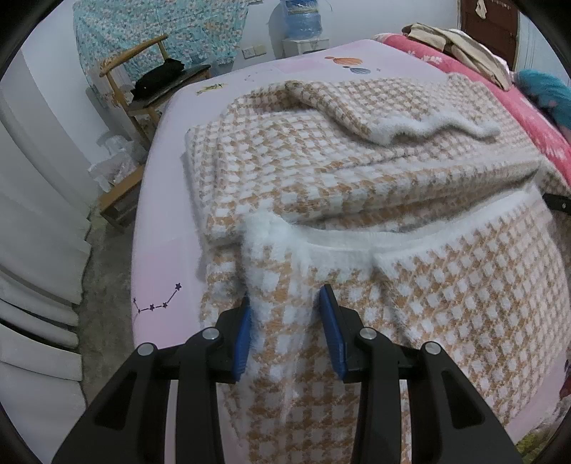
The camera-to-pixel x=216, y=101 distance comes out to 30.5 cm.
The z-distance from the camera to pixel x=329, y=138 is 16.5 cm.
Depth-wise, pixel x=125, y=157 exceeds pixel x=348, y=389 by 86.7 cm.
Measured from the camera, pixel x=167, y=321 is 13.9 cm away.
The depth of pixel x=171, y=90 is 70.9 cm.
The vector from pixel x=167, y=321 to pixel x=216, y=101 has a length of 33.9 cm.
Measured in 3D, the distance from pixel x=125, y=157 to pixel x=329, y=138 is 130.5 cm.
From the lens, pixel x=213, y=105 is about 30.0 cm away.
